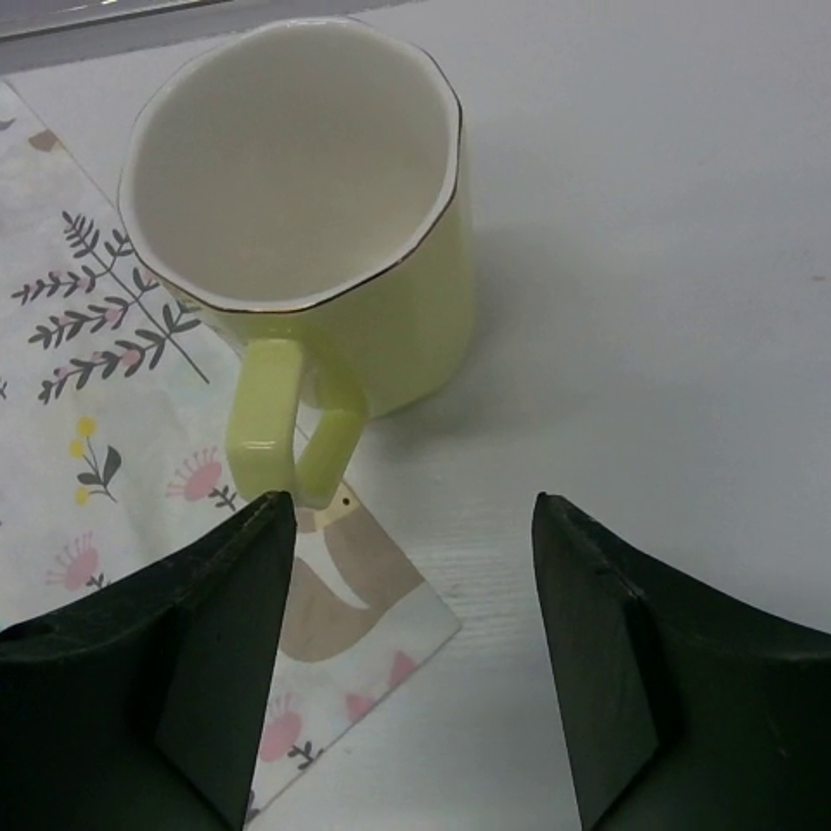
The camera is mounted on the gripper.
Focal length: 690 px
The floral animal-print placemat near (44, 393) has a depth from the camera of 27.3 cm.
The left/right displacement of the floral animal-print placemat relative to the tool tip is 14.8 cm to the left.
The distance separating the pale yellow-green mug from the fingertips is 4.6 cm.
